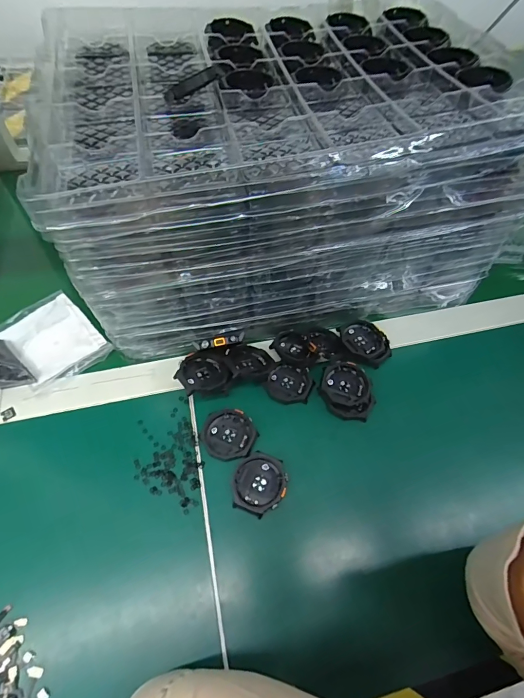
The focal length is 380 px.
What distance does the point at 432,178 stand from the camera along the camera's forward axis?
31.1cm

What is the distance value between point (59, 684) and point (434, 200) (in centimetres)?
48.6

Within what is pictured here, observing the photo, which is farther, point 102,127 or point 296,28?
point 296,28

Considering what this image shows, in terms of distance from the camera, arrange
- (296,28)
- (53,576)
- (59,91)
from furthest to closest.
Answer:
(296,28) → (59,91) → (53,576)

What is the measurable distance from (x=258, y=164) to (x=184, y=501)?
294 millimetres

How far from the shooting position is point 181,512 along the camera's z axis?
33.8 centimetres

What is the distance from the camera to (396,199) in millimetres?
309

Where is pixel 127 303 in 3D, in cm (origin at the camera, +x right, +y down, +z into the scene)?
(-12.4, -4.3, 35.6)

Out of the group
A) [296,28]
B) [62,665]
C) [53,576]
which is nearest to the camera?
[62,665]

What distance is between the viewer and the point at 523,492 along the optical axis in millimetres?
574

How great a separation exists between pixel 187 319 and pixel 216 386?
0.261ft

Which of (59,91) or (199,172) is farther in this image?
(59,91)

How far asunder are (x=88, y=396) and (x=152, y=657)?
9.37 inches

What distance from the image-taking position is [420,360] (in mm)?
522

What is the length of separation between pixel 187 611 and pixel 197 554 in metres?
0.04

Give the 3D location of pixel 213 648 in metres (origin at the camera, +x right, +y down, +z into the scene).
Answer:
(-0.036, 0.227, 0.287)

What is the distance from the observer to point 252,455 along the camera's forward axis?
1.169 feet

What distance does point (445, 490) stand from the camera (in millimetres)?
630

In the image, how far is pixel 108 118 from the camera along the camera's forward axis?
0.34 meters

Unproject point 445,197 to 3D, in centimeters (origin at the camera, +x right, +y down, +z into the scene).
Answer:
(16.8, -13.8, 33.4)

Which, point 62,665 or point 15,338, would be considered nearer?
point 62,665

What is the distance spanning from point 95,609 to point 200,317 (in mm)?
266

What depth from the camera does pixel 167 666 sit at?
11.26 inches
